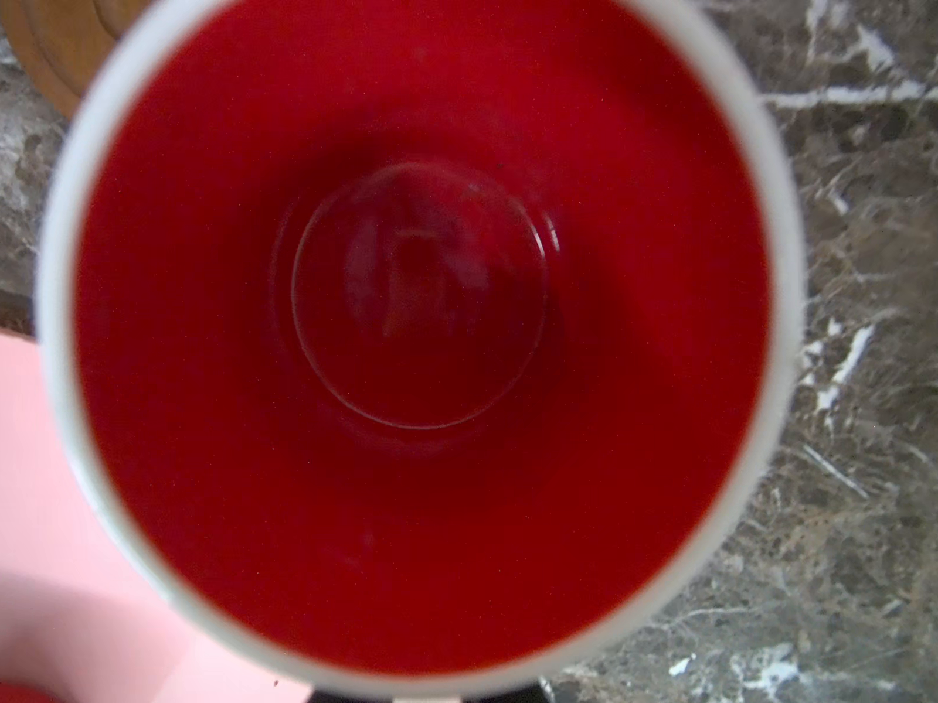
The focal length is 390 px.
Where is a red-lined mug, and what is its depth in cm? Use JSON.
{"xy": [423, 267], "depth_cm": 11.6}
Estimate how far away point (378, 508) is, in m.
0.084
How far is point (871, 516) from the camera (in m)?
0.183
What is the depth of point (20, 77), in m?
0.160
